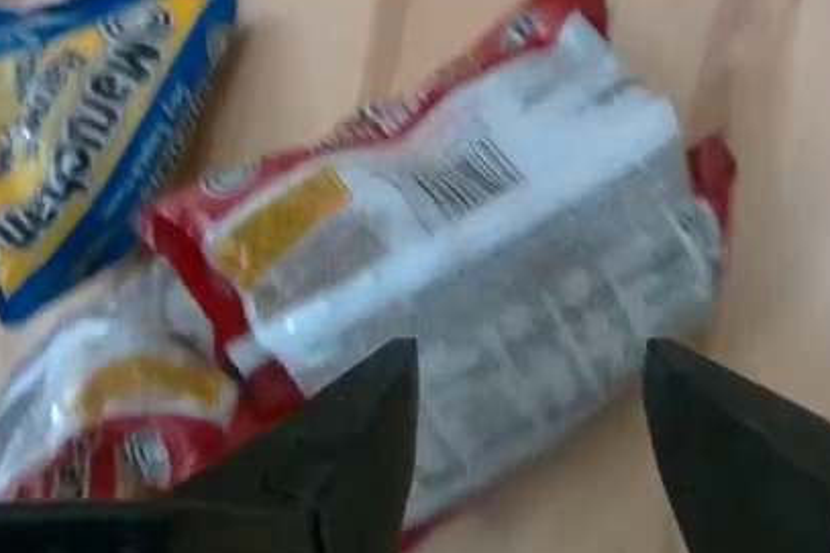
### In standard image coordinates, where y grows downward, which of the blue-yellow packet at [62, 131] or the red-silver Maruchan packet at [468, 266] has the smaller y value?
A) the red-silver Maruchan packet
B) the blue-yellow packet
B) the blue-yellow packet

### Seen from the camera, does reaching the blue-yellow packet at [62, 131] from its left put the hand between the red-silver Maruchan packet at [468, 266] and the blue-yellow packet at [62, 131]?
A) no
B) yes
A) no

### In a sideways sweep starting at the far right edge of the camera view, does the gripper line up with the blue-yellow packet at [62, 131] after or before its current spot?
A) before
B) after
B) after

